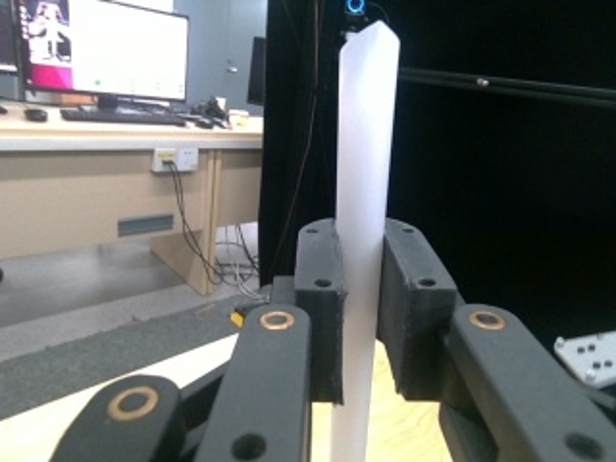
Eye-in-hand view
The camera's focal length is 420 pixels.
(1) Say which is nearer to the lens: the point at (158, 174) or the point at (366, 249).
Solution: The point at (366, 249).
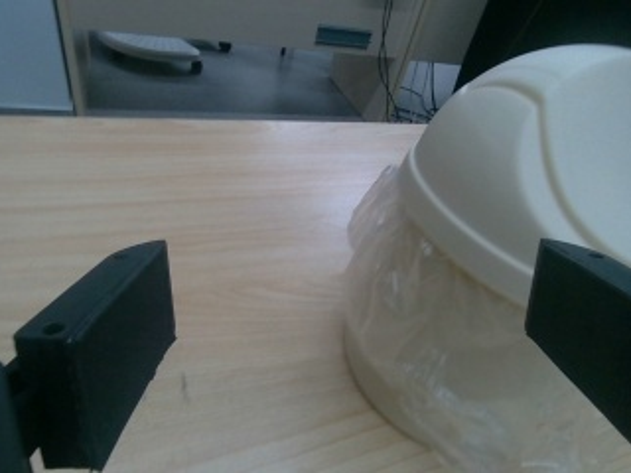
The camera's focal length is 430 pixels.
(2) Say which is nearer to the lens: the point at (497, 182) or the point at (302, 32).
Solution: The point at (497, 182).
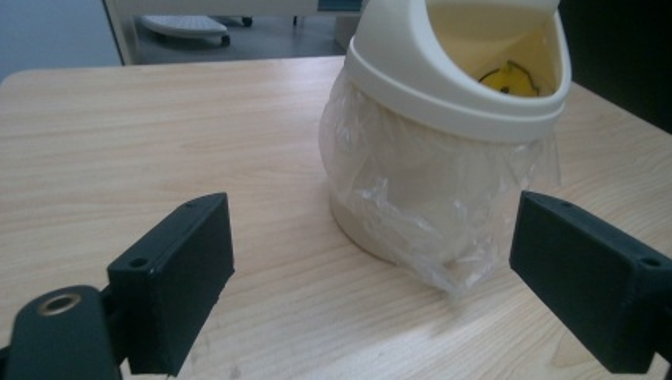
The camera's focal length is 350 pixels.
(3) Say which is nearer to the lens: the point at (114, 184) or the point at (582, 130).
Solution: The point at (114, 184).
